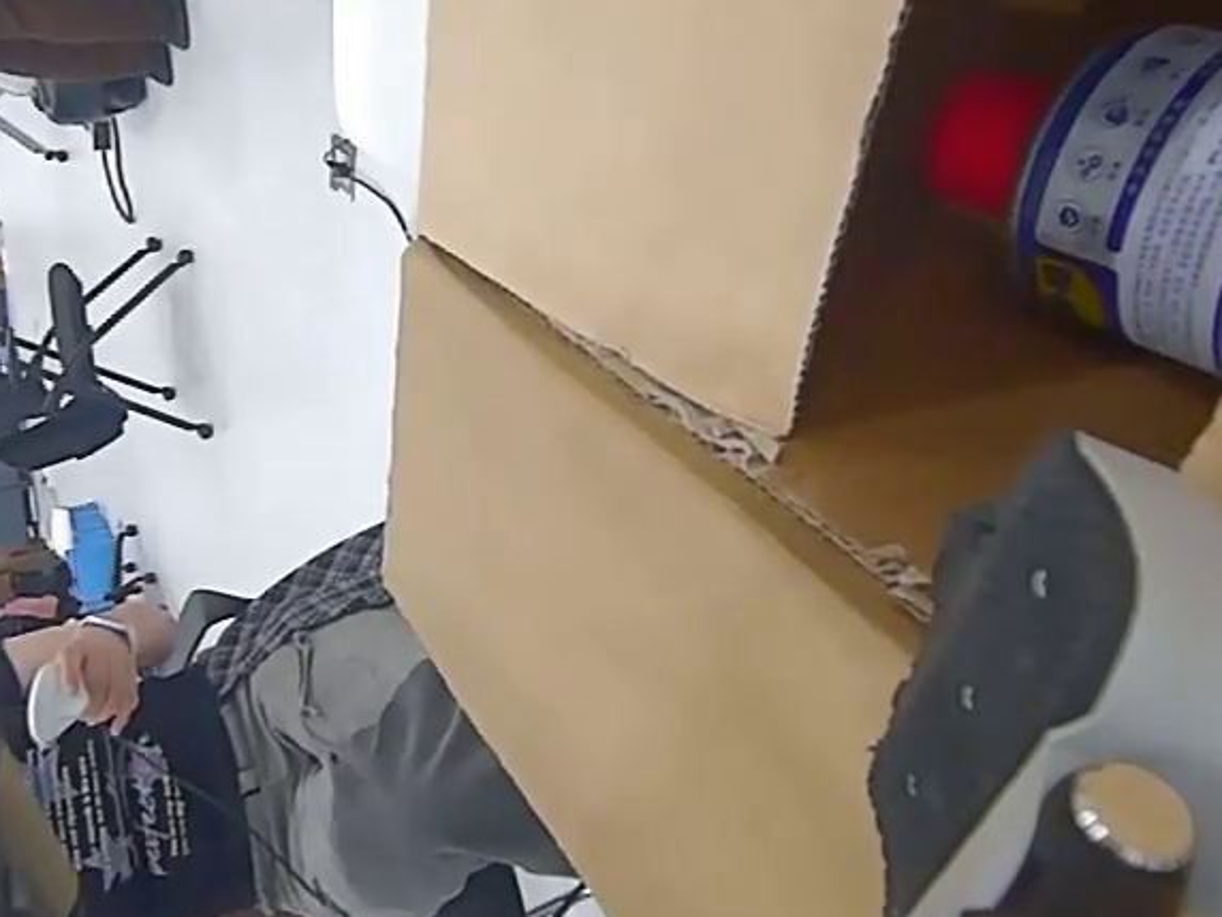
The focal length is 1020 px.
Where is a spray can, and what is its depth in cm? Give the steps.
Position in the image: (1173, 191)
Endpoints: (1121, 333), (1171, 27)
Size in pixels = √((1171 - 1121)² + (333 - 27)²) = 310 px
True size ≈ 6.0 cm
Distance = focal length · true size / size in pixels = 1020 · 6.0 / 310 = 19.7 cm
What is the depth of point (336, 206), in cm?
216.9
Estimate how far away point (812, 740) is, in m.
0.166
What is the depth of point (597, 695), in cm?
22.1
